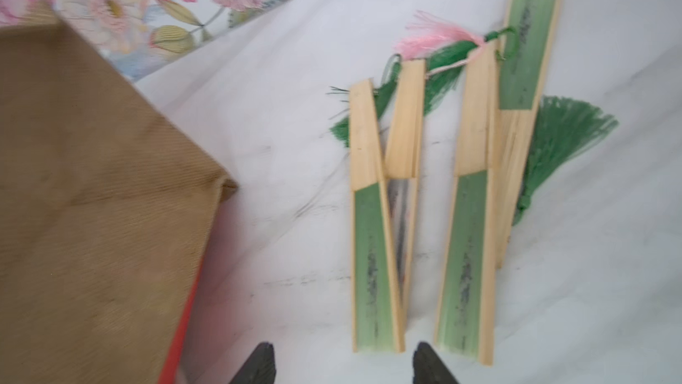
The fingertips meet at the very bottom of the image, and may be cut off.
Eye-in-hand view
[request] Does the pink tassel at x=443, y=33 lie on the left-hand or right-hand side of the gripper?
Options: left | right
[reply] right
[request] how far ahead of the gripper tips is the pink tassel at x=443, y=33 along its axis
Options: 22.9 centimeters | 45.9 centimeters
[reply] 22.9 centimeters
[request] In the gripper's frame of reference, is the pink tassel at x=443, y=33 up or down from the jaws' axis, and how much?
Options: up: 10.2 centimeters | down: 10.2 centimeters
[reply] up: 10.2 centimeters
